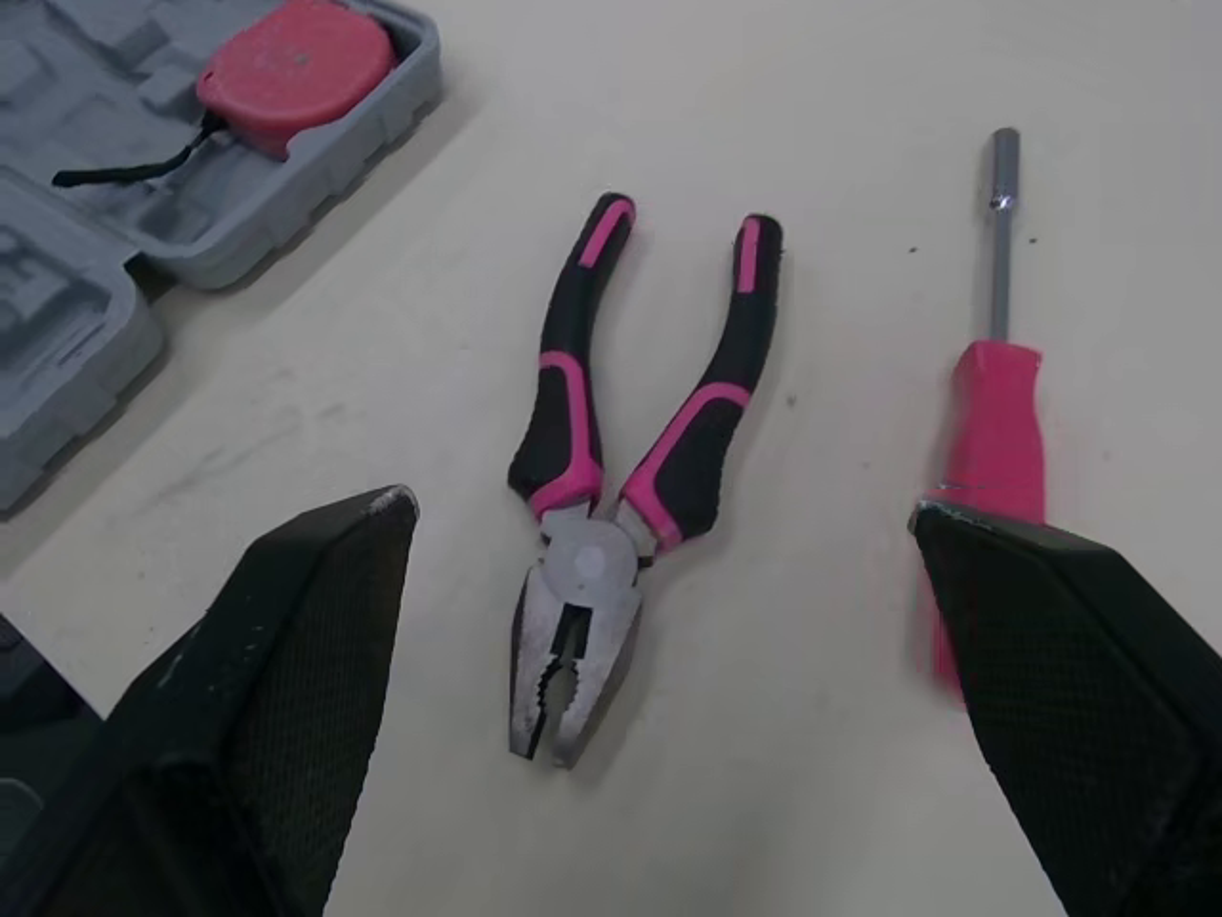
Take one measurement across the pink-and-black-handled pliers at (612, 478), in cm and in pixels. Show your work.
Actual span: about 4.9 cm
Endpoints: (516, 456), (717, 503)
Span in the image = sqrt((717 - 516)^2 + (503 - 456)^2) = 206 px
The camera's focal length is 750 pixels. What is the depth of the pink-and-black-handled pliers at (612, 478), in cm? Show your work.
Distance from the camera = focal length * actual span / span in the image = 750 * 4.9 / 206 = 17.8 cm
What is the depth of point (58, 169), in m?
0.219
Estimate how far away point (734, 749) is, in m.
0.165
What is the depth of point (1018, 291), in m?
0.206
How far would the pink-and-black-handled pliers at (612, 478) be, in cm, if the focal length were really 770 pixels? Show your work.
Distance from the camera = focal length * actual span / span in the image = 770 * 4.9 / 206 = 18.3 cm
